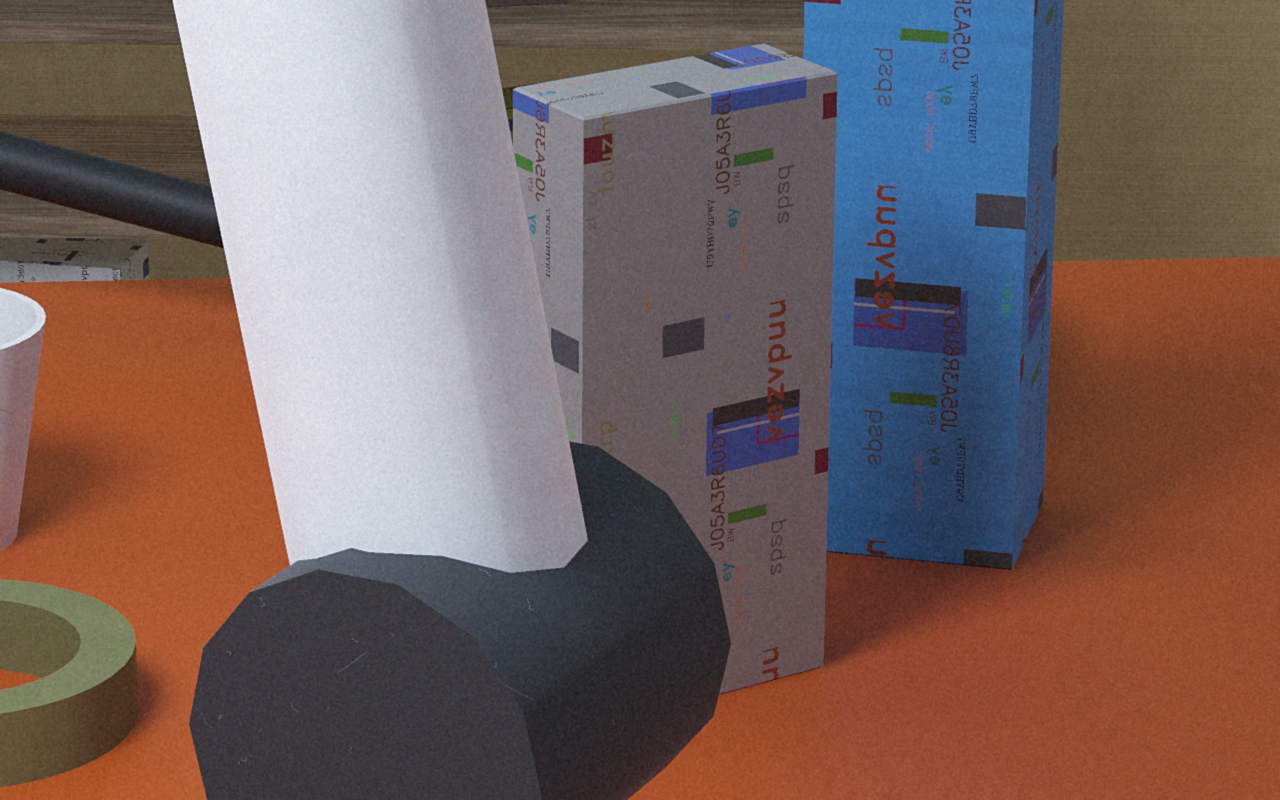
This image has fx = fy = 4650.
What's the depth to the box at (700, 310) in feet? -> 4.6 feet
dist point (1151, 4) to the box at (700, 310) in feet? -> 9.1 feet
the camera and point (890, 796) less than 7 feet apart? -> yes
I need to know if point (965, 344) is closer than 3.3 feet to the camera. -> no
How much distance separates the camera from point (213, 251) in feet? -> 13.8 feet
